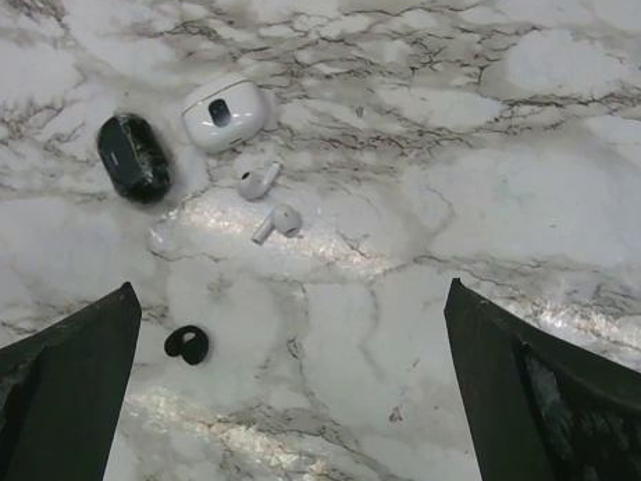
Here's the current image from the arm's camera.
Which is nearer to us in this shot, pixel [207, 416] or pixel [92, 141]?
Answer:
Pixel [207, 416]
What's nearer the camera in this picture, pixel [41, 200] or pixel [577, 171]?
Answer:
Pixel [577, 171]
which one is more distant pixel [470, 313] or pixel [136, 246]
Answer:
Pixel [136, 246]
How far back from the lens is pixel [399, 132]? Use meters.
Answer:
Approx. 0.337 metres
